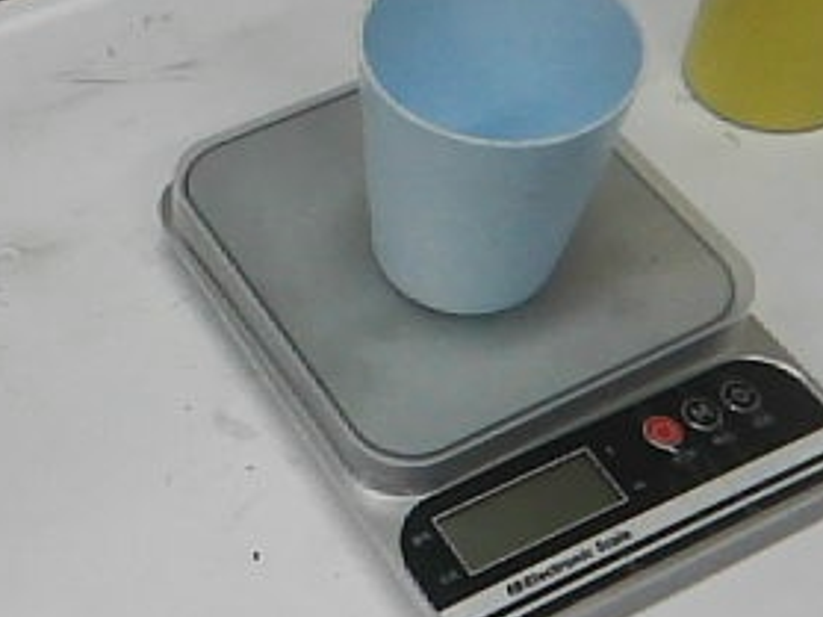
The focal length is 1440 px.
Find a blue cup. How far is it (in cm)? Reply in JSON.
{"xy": [502, 60], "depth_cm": 42.3}
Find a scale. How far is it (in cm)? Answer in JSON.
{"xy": [556, 459], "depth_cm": 42.5}
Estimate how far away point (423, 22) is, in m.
0.41
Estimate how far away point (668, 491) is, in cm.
42.1
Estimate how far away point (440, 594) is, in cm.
40.1
